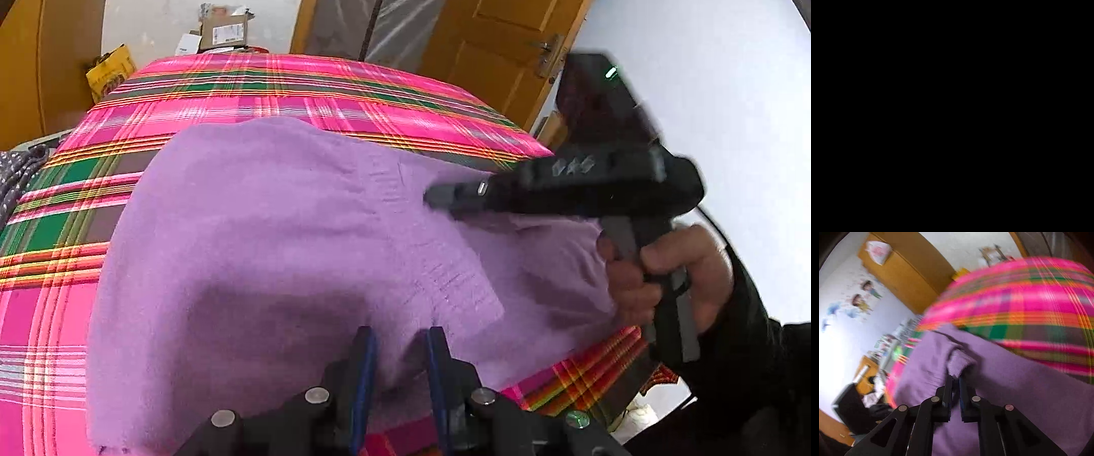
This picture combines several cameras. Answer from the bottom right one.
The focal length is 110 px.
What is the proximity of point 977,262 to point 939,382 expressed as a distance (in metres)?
1.46

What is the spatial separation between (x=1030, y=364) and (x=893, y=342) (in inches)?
54.52

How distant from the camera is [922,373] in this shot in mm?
195

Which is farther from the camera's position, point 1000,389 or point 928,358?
point 928,358

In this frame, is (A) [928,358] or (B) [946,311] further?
(B) [946,311]

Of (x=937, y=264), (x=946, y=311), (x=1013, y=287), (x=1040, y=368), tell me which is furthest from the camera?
(x=937, y=264)

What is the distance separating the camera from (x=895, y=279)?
0.91 m

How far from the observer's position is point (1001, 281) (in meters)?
0.28

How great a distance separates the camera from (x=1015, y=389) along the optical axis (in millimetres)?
98

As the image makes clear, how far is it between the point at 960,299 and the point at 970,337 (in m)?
0.24

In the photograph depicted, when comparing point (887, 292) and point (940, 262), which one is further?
point (887, 292)

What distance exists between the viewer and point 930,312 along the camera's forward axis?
1.558 ft

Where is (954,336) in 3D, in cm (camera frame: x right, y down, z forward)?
(-0.3, -2.6, 20.1)

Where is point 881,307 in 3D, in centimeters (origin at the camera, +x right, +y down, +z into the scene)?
(-119.3, -67.6, 126.5)

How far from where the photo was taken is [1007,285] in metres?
0.24

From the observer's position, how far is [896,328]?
1.52m

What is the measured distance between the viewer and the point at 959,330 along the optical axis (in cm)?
20.4

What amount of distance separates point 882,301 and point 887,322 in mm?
369

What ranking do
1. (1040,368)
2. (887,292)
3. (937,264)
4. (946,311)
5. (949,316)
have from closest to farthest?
(1040,368) < (949,316) < (946,311) < (937,264) < (887,292)

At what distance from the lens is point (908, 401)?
0.603 feet

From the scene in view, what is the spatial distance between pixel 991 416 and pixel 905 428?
0.186 feet

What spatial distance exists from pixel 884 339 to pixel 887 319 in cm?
37.3

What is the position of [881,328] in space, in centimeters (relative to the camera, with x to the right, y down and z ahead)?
(-116.7, -33.1, 131.7)
